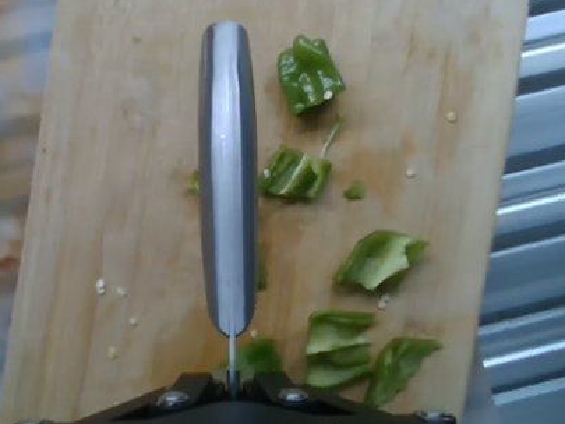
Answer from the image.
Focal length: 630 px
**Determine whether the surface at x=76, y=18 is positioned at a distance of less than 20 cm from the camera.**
Nope

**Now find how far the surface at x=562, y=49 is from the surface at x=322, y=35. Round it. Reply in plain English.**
They're about 13 cm apart.

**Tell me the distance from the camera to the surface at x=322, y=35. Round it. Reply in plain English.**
That's 32 cm.

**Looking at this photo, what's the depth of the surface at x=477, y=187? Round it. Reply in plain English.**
33 cm, roughly.

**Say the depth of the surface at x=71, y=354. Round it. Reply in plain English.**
Around 32 cm.

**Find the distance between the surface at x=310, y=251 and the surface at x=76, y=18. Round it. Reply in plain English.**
That's roughly 16 cm.

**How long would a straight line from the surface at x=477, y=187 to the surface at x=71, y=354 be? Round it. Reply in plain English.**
22 cm or so.

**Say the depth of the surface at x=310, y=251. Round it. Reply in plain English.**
The depth is 32 cm.

